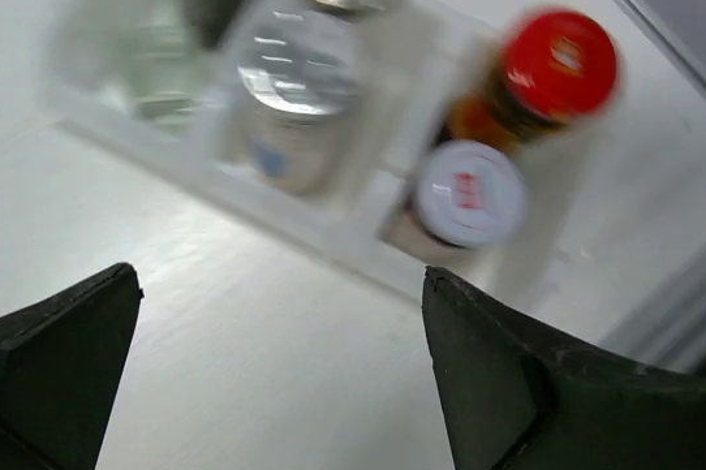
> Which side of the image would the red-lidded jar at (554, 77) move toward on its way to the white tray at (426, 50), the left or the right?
left
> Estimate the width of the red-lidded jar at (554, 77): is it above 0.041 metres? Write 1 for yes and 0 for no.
1
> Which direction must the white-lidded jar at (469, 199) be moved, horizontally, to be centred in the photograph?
left
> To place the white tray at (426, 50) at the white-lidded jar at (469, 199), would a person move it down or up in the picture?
down
